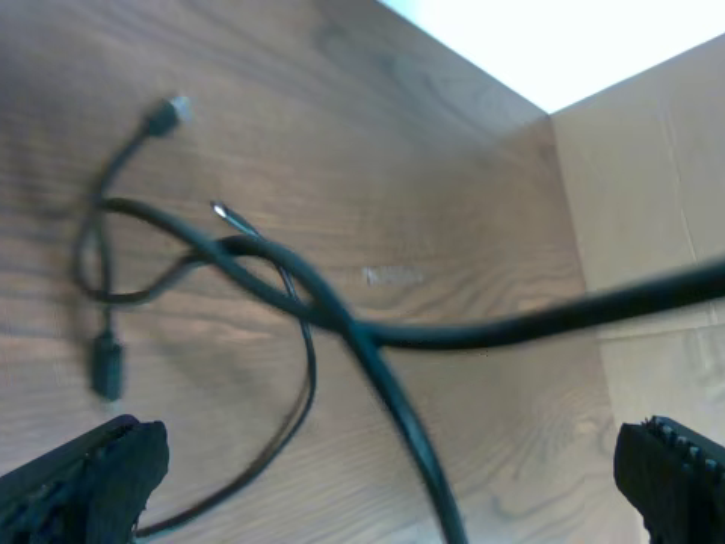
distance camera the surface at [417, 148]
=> 52.2 centimeters.
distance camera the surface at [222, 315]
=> 31.7 centimeters.
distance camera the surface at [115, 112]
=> 29.7 centimeters.
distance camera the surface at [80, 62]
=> 28.9 centimeters.
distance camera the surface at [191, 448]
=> 28.4 centimeters.
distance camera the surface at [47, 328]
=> 24.8 centimeters.
